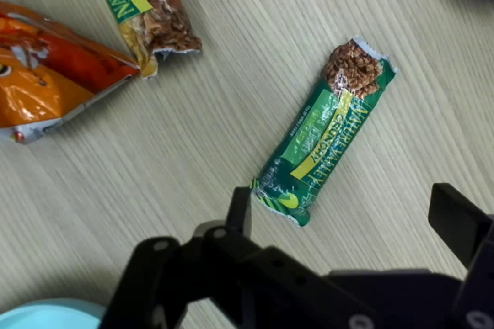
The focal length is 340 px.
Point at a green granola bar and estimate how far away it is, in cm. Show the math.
Position in the image: (324, 132)
Edge pixels: (274, 211), (371, 47)
Span in pixels = sqrt((371 - 274)^2 + (211 - 47)^2) = 191 px
Real span ≈ 12.5 cm
Distance from the camera = focal length * real span / span in pixels = 340 * 12.5 / 191 = 22.3 cm
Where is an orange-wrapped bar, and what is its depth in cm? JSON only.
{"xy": [160, 28], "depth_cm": 20.6}
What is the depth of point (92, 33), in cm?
22.6
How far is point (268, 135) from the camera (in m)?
0.244
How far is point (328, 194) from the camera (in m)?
0.254
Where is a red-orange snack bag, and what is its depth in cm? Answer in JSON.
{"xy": [41, 82], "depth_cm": 18.5}
